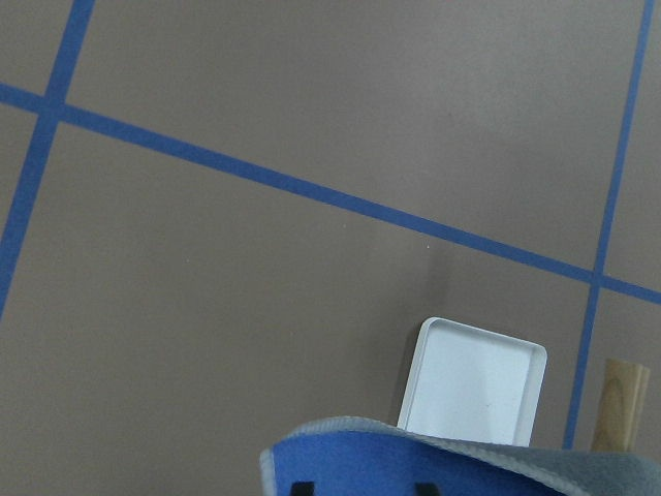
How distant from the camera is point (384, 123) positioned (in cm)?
34.5

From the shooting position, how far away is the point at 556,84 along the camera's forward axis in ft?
1.312

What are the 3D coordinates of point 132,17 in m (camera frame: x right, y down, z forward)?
(-0.122, -0.144, 0.294)

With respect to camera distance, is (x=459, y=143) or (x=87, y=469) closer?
(x=87, y=469)

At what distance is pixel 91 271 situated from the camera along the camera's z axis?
0.275m

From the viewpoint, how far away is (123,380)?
275 millimetres

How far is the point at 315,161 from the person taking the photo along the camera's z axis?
1.066 feet

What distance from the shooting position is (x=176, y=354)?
28.6cm

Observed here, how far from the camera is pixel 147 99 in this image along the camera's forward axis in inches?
11.52

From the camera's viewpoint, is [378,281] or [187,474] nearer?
[187,474]

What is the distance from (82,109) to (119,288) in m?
0.107

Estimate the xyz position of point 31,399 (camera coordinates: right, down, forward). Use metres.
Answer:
(-0.163, 0.081, 0.260)

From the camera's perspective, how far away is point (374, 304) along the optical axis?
33.0cm

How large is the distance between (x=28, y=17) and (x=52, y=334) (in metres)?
0.182

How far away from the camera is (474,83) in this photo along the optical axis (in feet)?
1.225

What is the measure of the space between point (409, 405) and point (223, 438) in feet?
0.409

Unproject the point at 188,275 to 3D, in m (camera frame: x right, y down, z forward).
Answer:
(-0.086, 0.015, 0.292)

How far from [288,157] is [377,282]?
0.341 ft

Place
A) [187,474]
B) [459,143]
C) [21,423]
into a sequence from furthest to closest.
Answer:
1. [459,143]
2. [187,474]
3. [21,423]

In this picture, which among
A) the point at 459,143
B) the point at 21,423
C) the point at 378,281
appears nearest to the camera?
the point at 21,423

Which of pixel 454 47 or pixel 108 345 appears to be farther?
pixel 454 47

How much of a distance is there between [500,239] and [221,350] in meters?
0.221

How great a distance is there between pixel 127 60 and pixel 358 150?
157mm
